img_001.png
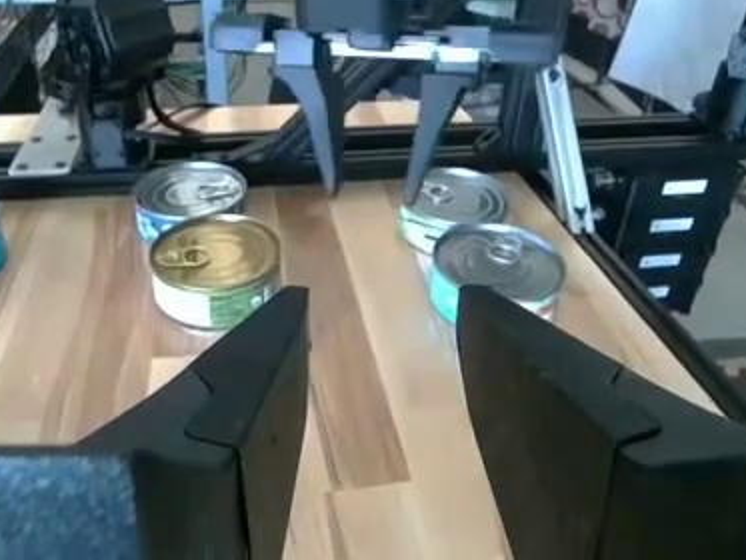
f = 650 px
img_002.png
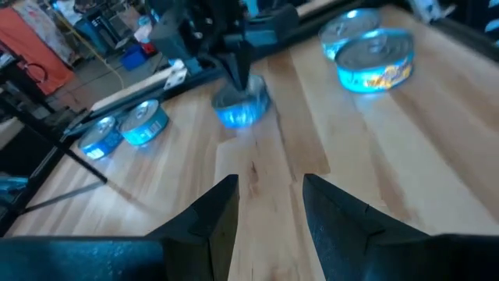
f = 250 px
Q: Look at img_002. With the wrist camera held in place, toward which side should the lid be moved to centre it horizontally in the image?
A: Left
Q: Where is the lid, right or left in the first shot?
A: Left
